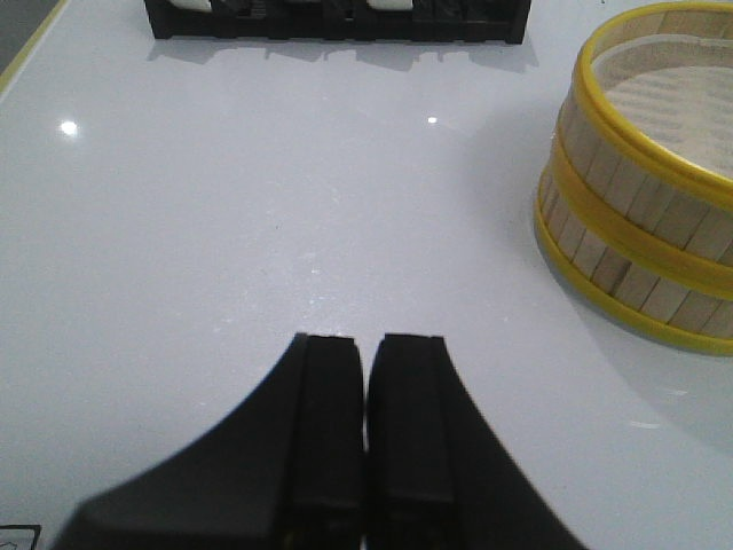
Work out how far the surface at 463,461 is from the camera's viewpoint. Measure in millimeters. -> 81 mm
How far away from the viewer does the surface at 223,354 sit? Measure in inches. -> 14.1 in
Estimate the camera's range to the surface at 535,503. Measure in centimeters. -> 7.3 cm
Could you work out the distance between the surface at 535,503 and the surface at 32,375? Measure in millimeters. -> 358 mm
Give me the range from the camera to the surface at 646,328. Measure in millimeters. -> 370 mm
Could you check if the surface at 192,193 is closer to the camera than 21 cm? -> No
